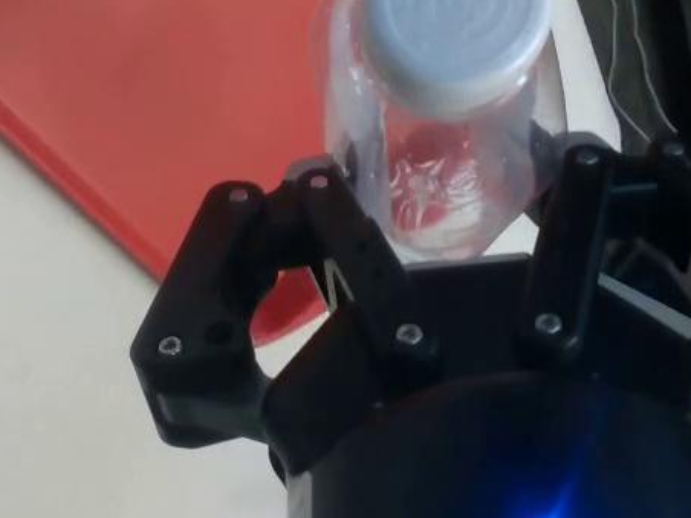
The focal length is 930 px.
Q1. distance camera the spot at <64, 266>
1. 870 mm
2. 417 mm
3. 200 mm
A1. 2.

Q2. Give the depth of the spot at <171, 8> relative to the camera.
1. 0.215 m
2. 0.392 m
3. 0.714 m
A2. 2.

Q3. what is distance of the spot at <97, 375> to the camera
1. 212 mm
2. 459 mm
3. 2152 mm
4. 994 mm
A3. 2.

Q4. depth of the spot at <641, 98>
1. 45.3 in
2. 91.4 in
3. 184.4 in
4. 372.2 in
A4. 2.

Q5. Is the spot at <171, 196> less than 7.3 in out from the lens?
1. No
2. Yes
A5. 1.

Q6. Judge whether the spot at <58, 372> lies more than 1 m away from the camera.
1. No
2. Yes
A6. 1.

